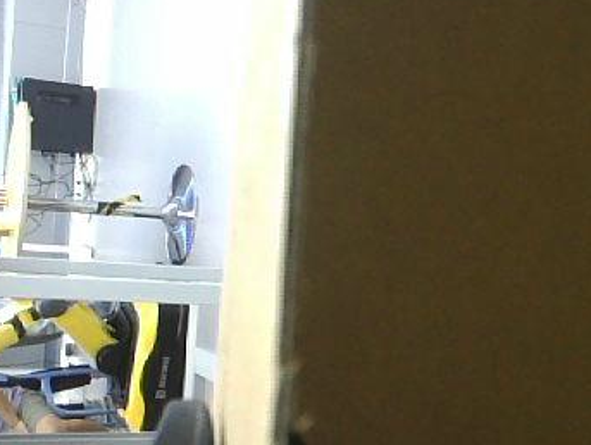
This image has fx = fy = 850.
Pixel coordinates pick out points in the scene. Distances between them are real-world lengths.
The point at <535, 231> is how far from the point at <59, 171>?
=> 19.1 ft
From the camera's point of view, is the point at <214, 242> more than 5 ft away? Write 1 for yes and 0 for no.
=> 1
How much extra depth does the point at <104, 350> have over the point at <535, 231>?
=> 11.0 ft
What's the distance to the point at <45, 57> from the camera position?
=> 18.6 ft
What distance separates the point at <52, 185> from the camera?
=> 18.6 ft
